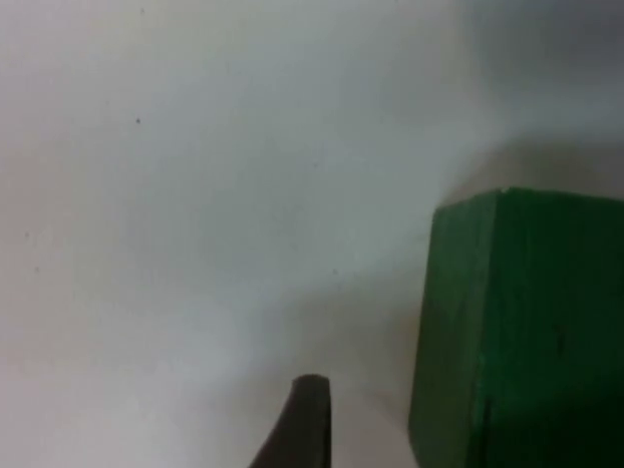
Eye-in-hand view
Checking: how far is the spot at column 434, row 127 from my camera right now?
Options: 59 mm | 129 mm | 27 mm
129 mm
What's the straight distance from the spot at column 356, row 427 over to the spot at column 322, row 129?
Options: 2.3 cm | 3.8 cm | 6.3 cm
6.3 cm
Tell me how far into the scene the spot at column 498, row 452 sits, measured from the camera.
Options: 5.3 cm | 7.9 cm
7.9 cm
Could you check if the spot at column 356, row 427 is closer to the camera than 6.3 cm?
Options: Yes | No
No
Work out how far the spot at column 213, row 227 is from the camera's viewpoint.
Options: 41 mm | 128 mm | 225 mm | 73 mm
128 mm
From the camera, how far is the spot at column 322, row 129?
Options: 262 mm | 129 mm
129 mm
